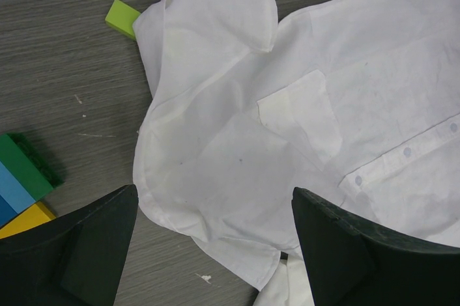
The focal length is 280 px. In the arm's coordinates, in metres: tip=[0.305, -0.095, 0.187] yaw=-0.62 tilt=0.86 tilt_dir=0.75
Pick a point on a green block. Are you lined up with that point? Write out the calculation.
Green block: pixel (10, 148)
Going straight down, the gripper lands at: (182, 170)
Gap right in the image ≈ -0.153 m
Gap up in the image ≈ 0.022 m
Image right, in the arm's axes = (cos(yaw), sin(yaw)) = (cos(-0.62), sin(-0.62)) = (0.814, -0.581)
Image up, in the arm's axes = (-sin(yaw), cos(yaw)) = (0.581, 0.814)
Move = gap right × image right + gap up × image up = -0.153 × (0.814, -0.581) + 0.022 × (0.581, 0.814) = (-0.112, 0.107) m
New position = tip + move = (0.305, -0.095) + (-0.112, 0.107) = (0.193, 0.012) m
Length of the move = √((-0.112)² + 0.107²) = 0.155 m
Lined up (within 0.02 m)? 0.155 ≥ 0.02, so no
